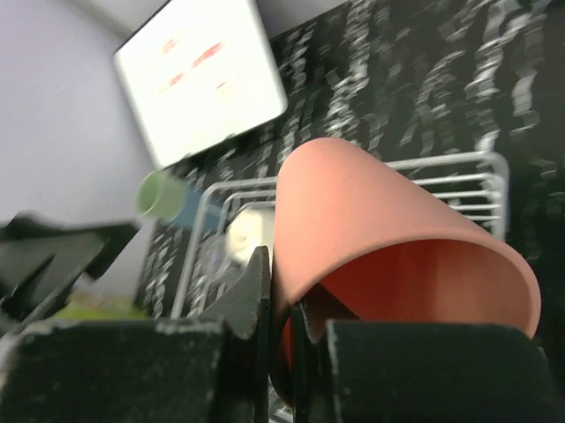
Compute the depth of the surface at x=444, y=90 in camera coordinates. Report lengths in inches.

17.8 in.

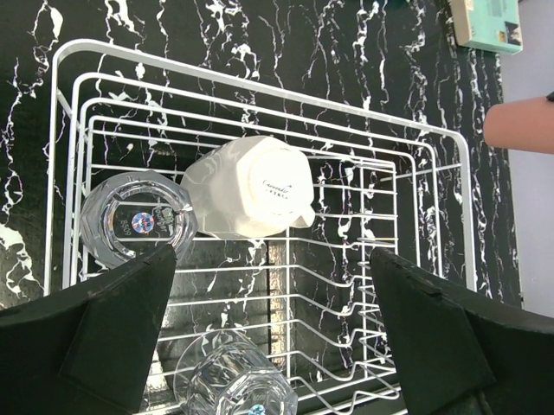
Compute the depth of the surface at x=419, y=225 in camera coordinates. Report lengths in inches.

20.0 in.

